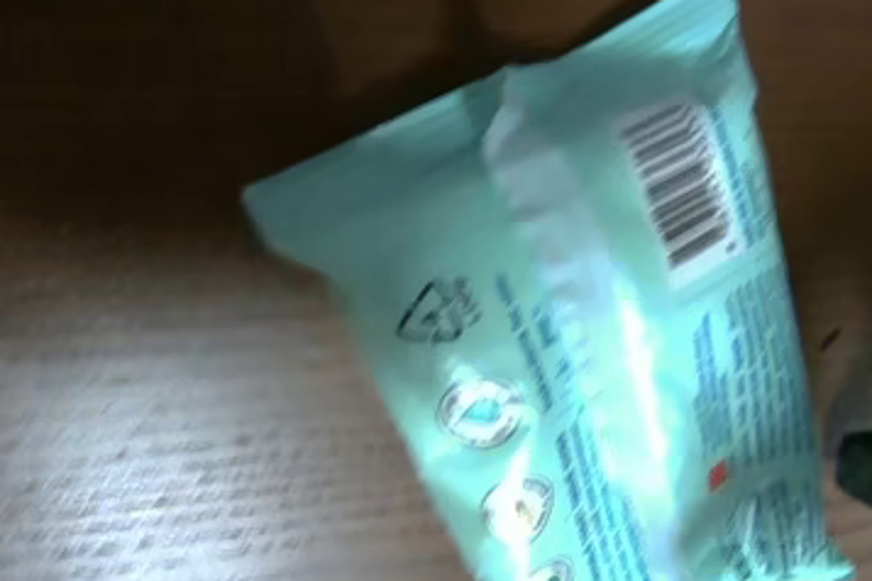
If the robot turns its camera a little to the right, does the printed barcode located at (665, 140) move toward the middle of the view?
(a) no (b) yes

(b)

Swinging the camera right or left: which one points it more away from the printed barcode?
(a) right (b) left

(b)

